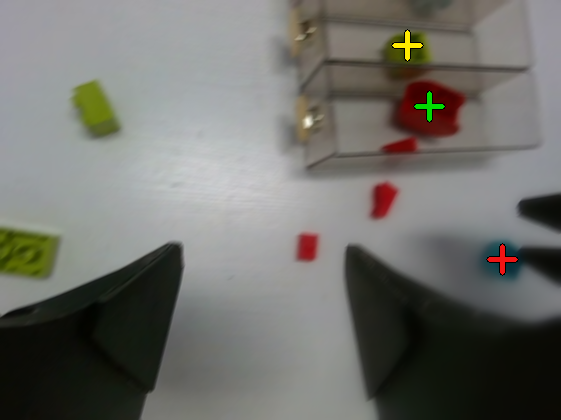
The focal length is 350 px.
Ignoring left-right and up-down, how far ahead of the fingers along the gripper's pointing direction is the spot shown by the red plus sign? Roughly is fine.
11 cm
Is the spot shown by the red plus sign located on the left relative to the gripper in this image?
no
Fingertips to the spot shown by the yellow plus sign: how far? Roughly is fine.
31 cm
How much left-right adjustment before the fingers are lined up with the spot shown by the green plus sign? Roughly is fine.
right 15 cm
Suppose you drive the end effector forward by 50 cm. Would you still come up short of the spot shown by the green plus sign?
no
